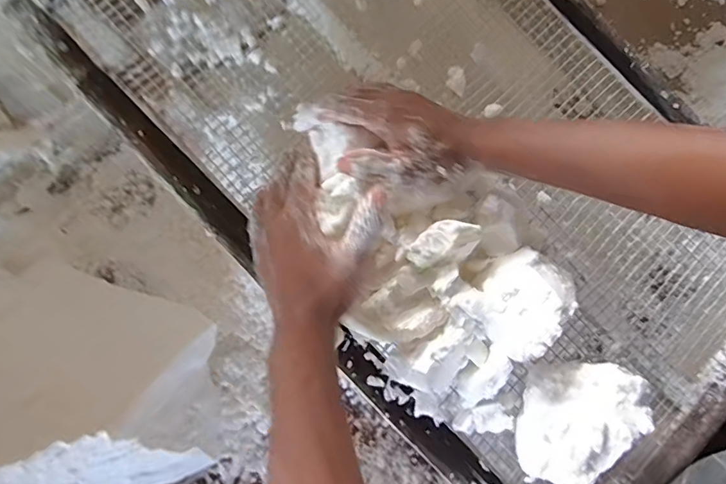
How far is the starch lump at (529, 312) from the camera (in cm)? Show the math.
Endpoints: (527, 247), (527, 361)
Physical size ≈ 9.8 cm
Apparent size = 361 - 247 = 114 px
Focal length ≈ 470 px
Distance = focal length * physical size / apparent size = 470 * 9.8 / 114 = 40.4 cm
